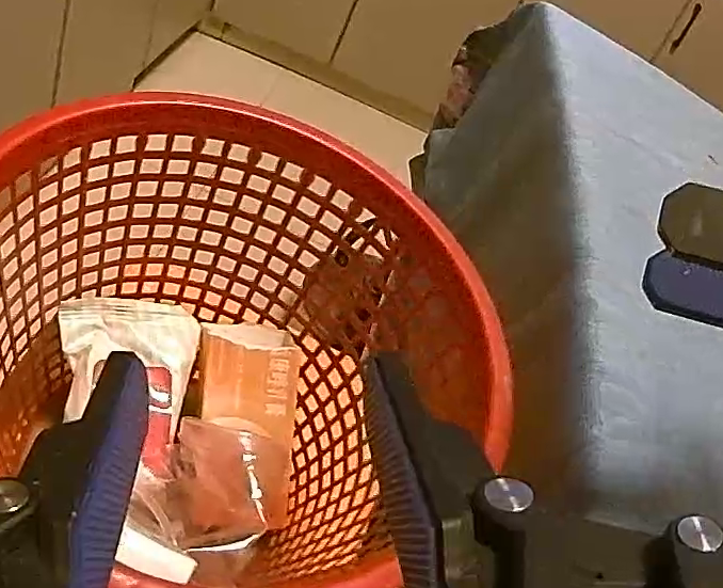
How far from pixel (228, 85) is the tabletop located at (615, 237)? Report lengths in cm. 137.6 centimetres
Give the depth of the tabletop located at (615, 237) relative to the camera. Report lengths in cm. 34.1 centimetres
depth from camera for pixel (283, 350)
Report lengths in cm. 31.6 centimetres
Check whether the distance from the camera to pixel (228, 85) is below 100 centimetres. nope
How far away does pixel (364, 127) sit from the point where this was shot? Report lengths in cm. 165.6 centimetres
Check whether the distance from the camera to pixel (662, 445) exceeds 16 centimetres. yep
